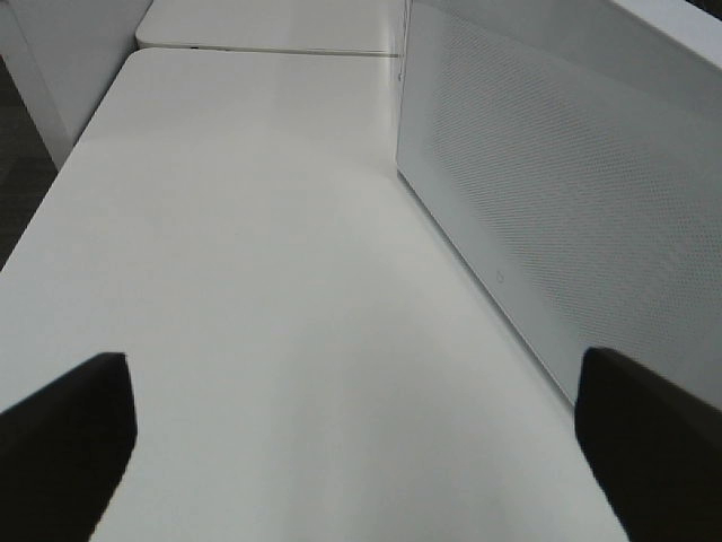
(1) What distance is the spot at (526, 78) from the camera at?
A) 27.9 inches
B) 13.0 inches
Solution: B) 13.0 inches
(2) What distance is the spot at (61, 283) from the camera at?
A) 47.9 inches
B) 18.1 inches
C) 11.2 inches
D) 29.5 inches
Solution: B) 18.1 inches
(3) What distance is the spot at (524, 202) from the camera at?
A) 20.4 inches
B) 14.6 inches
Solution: B) 14.6 inches
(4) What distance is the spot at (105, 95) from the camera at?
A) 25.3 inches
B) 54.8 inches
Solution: A) 25.3 inches
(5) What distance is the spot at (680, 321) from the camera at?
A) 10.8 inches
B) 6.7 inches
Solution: A) 10.8 inches
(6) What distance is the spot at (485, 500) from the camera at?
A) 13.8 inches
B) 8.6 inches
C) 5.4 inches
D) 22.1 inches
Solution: A) 13.8 inches
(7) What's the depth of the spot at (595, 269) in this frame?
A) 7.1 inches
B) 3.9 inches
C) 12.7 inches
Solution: C) 12.7 inches
